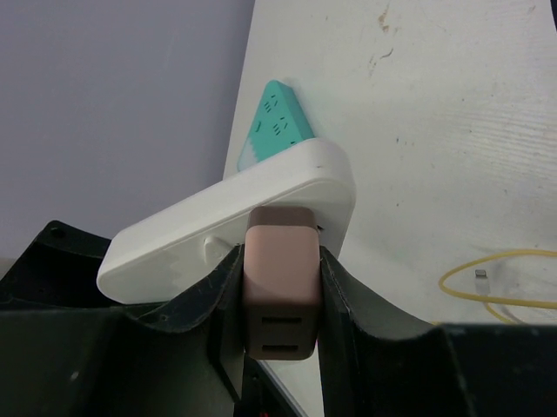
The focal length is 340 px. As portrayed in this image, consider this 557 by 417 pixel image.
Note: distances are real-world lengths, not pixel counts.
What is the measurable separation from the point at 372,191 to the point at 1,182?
0.516 metres

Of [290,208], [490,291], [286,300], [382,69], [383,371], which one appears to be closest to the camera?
[383,371]

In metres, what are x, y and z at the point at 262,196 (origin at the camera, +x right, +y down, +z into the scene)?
(-0.009, -0.007, 0.132)

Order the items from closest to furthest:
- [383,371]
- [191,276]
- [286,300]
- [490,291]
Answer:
1. [383,371]
2. [286,300]
3. [191,276]
4. [490,291]

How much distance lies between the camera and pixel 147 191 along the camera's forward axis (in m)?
0.609

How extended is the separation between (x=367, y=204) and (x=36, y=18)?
1.620ft

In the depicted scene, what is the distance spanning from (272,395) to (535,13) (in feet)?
1.624

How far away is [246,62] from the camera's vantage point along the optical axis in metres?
0.575

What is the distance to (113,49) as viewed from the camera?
50.9cm

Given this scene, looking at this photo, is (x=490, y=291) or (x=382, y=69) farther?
(x=382, y=69)

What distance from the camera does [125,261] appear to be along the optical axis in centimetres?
15.4

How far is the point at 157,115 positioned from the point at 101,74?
101 millimetres

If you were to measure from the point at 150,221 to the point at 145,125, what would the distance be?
46.5cm

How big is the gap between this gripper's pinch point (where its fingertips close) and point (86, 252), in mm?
126

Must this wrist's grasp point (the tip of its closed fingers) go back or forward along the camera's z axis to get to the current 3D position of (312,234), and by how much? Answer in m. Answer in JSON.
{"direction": "back", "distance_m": 0.029}

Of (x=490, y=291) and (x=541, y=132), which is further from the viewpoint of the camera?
(x=490, y=291)

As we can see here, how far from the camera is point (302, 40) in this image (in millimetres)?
456

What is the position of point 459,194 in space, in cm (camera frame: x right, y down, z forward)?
(14.3, -1.6, 28.1)

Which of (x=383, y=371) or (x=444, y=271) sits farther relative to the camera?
(x=444, y=271)

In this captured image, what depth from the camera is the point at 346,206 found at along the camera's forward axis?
13.2 cm

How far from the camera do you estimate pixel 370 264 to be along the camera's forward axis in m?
0.353

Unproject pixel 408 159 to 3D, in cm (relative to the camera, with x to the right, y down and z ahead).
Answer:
(11.6, -5.1, 32.1)

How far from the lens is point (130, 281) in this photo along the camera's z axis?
16.2 centimetres

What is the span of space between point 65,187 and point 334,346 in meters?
0.575

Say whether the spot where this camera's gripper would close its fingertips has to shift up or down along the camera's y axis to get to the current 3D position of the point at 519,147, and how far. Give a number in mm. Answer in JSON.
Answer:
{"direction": "up", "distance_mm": 67}

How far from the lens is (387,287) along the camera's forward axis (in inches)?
13.20

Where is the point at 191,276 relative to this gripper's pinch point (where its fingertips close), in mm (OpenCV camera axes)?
(-43, 12, 12)
